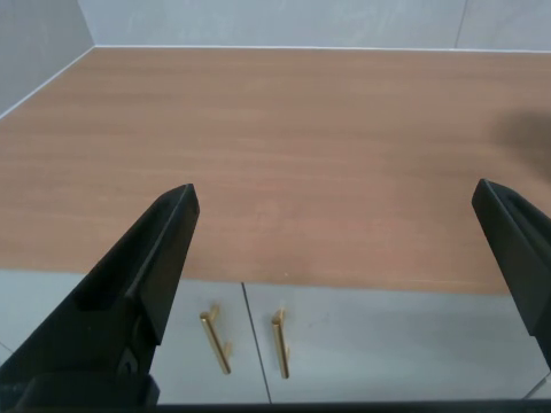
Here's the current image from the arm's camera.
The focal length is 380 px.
So how far is the point at (390, 68) from the point at (321, 95)?
A: 40.9 centimeters
B: 8.9 centimeters
C: 19.1 centimeters
C

How far does the camera sit from the point at (450, 263)?
A: 37.6 centimeters
B: 18.7 centimeters
A

The point at (115, 135) to the point at (348, 64), how far?
A: 46.0 centimeters
B: 22.1 centimeters
A

